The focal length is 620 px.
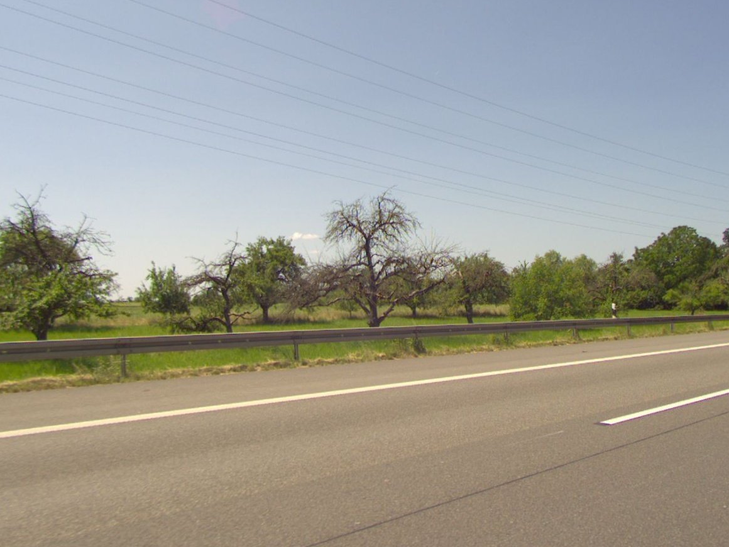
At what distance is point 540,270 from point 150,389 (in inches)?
1746

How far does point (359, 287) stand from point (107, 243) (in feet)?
45.6

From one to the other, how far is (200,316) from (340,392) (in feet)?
81.8

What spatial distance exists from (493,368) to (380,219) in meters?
25.8

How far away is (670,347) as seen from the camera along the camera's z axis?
18010mm

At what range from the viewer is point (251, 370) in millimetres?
12511

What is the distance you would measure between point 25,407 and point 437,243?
29.9 m

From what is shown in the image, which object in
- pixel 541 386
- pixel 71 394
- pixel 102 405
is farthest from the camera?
pixel 541 386

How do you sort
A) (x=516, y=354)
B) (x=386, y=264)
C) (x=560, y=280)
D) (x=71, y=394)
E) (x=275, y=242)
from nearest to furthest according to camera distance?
(x=71, y=394) → (x=516, y=354) → (x=386, y=264) → (x=560, y=280) → (x=275, y=242)

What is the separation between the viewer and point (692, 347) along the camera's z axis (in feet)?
60.3

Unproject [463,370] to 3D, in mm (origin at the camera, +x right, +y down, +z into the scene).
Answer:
(1969, 1861, 12359)

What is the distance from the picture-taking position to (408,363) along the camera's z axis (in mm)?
13734

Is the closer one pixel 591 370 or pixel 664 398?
pixel 664 398

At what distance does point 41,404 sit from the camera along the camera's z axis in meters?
8.63

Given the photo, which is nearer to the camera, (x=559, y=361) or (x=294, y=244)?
(x=559, y=361)

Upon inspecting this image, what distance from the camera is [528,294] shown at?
50.7 metres

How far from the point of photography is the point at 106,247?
2724 cm

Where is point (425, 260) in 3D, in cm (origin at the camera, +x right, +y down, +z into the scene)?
(357, -72, 3638)

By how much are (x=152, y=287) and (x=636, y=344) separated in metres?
41.9

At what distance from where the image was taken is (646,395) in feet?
30.4

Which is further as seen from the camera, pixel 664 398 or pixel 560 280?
pixel 560 280

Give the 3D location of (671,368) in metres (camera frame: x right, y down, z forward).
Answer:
(6.25, 1.87, 12.68)

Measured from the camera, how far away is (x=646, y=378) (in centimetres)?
1126
